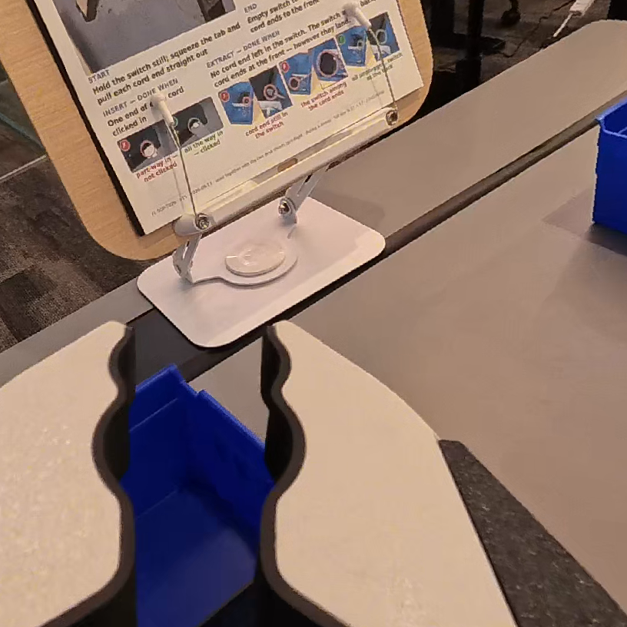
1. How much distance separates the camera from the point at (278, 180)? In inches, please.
19.2
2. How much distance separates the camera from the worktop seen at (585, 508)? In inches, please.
16.3
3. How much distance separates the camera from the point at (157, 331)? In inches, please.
23.1
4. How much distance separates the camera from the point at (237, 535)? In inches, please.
16.2
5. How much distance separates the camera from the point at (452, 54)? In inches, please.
110.7
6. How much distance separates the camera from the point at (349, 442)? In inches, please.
3.7
